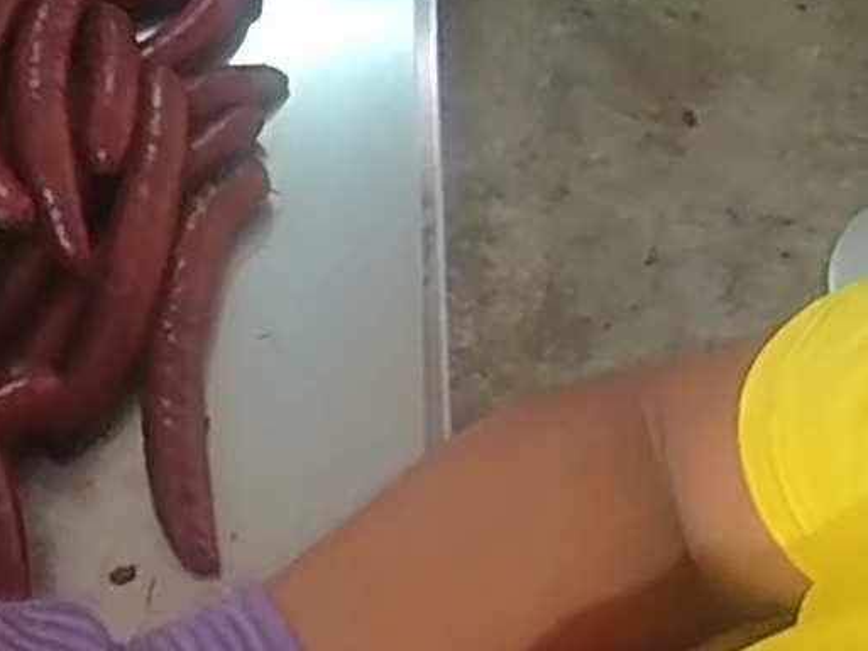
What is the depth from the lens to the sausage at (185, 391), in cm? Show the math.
Edge pixels: (248, 156), (193, 573)
True span across the line of sight ≈ 27.4 cm
Apparent span = √((248 − 193)² + (573 − 156)²) = 421 px
Focal length ≈ 1140 px
Depth = focal length × true span ÷ apparent span = 1140 × 27.4 ÷ 421 = 74.2 cm
